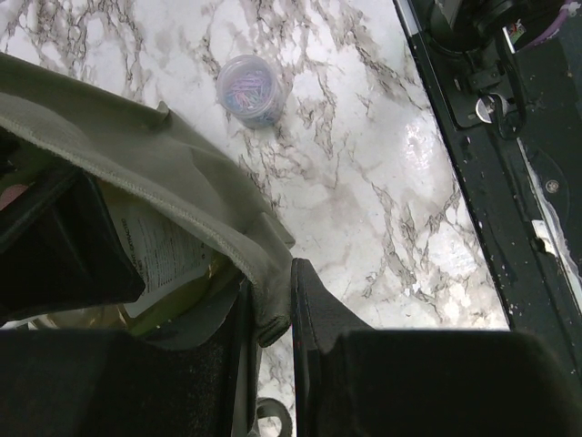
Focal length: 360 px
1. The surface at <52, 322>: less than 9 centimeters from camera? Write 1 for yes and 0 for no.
0
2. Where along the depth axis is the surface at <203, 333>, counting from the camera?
7.4 centimeters.
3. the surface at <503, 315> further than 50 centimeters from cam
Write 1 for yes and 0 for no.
0
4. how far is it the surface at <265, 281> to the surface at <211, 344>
6.2 centimeters.
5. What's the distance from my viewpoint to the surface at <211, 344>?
6.5 centimeters.
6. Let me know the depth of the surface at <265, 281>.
12.7 centimeters.
